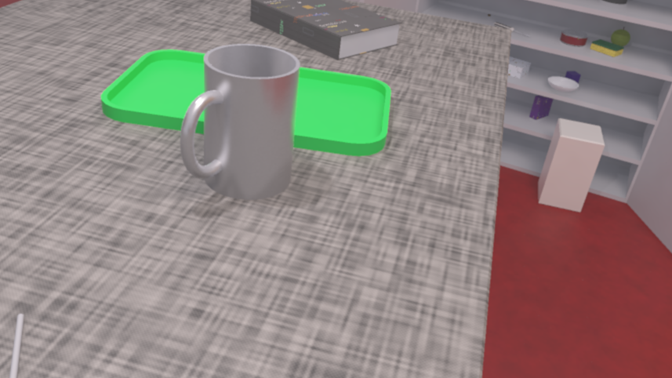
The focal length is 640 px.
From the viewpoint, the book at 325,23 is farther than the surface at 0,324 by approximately forty-six centimetres.
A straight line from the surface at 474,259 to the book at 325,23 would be forty-six centimetres long.
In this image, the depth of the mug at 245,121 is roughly forty-eight centimetres.
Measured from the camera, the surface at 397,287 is forty-four centimetres away.
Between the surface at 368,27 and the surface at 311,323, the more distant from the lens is the surface at 368,27.
